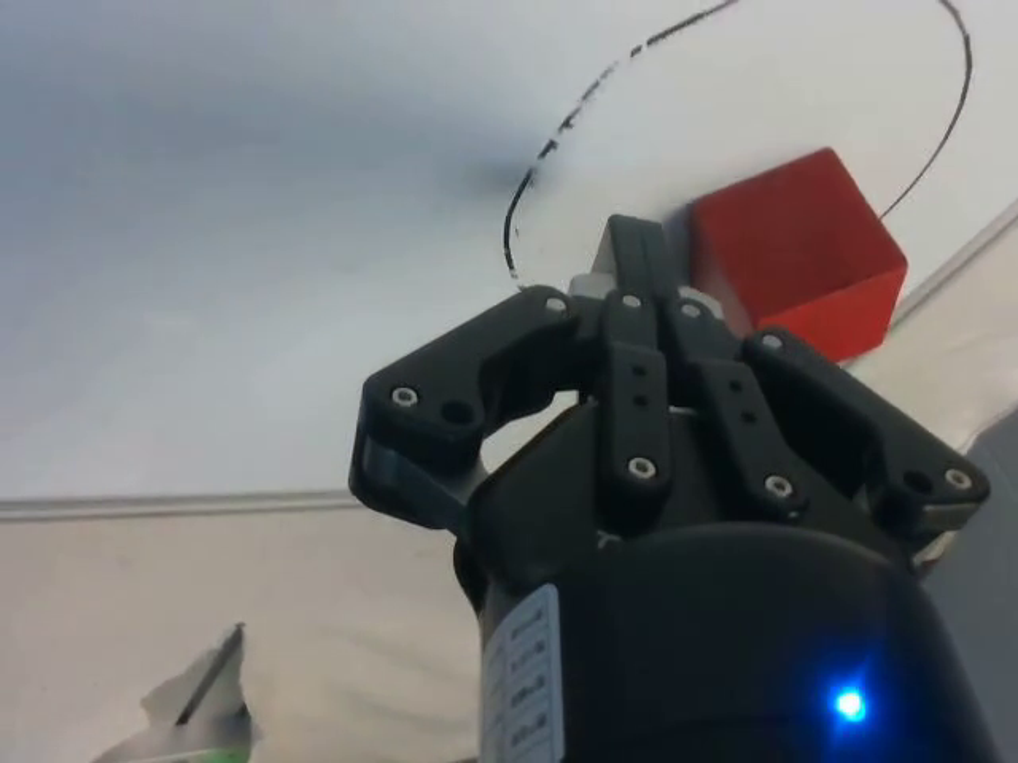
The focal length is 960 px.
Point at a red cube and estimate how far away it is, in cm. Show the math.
Position in the image: (796, 256)
Edge pixels: (741, 181), (858, 356)
Size in pixels = sqrt((858 - 741)**2 + (356 - 181)**2) = 211 px
True size ~ 6.9 cm
Distance from the camera = focal length * true size / size in pixels = 960 * 6.9 / 211 = 31.4 cm
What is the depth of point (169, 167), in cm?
24.2
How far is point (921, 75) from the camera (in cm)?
29.1
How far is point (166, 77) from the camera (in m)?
0.219
